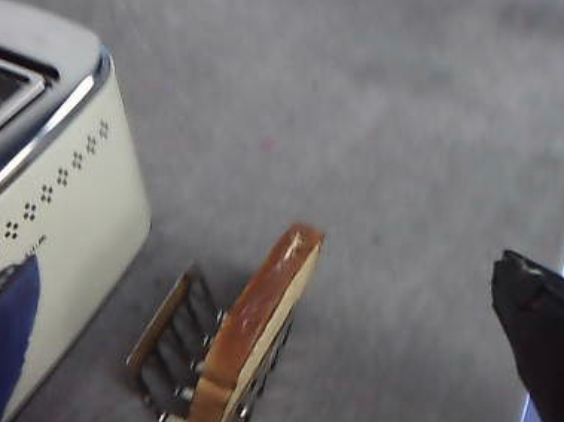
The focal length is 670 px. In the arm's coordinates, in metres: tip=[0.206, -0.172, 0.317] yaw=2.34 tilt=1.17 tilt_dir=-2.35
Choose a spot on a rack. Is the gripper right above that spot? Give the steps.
Rack: at (173, 341)
Where the gripper would land: below the picture
Offset right in the picture ≈ -0.083 m
Offset up in the picture ≈ 0.162 m
Picture right, in the arm's axes = (cos(yaw), sin(yaw)) = (cos(2.34), sin(2.34)) = (-0.696, 0.718)
Picture up, in the arm's axes = (-sin(yaw), cos(yaw)) = (-0.718, -0.696)
Move = offset right × picture right + offset up × picture up = -0.083 × (-0.696, 0.718) + 0.162 × (-0.718, -0.696) = (-0.059, -0.172) m
Target = tip + move = (0.206, -0.172) + (-0.059, -0.172) = (0.147, -0.344) m
Distance to move = √((-0.059)² + (-0.172)²) = 0.182 m
Lined up (within 0.02 m)? 0.182 ≥ 0.02, so no
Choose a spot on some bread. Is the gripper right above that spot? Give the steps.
Bread: at (256, 326)
Where the gripper would land: below the picture
Offset right in the picture ≈ -0.016 m
Offset up in the picture ≈ 0.087 m
Picture right, in the arm's axes = (cos(yaw), sin(yaw)) = (cos(2.34), sin(2.34)) = (-0.696, 0.718)
Picture up, in the arm's axes = (-sin(yaw), cos(yaw)) = (-0.718, -0.696)
Move = offset right × picture right + offset up × picture up = -0.016 × (-0.696, 0.718) + 0.087 × (-0.718, -0.696) = (-0.051, -0.072) m
Target = tip + move = (0.206, -0.172) + (-0.051, -0.072) = (0.155, -0.244) m
Distance to move = √((-0.051)² + (-0.072)²) = 0.088 m
Lined up (within 0.02 m)? 0.088 ≥ 0.02, so no
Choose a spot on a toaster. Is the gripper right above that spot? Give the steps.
Toaster: at (67, 186)
Where the gripper would land: below the picture
Offset right in the picture ≈ -0.122 m
Offset up in the picture ≈ 0.180 m
Picture right, in the arm's axes = (cos(yaw), sin(yaw)) = (cos(2.34), sin(2.34)) = (-0.696, 0.718)
Picture up, in the arm's axes = (-sin(yaw), cos(yaw)) = (-0.718, -0.696)
Move = offset right × picture right + offset up × picture up = -0.122 × (-0.696, 0.718) + 0.180 × (-0.718, -0.696) = (-0.044, -0.213) m
Target = tip + move = (0.206, -0.172) + (-0.044, -0.213) = (0.162, -0.385) m
Distance to move = √((-0.044)² + (-0.213)²) = 0.217 m
Lined up (within 0.02 m)? 0.217 ≥ 0.02, so no
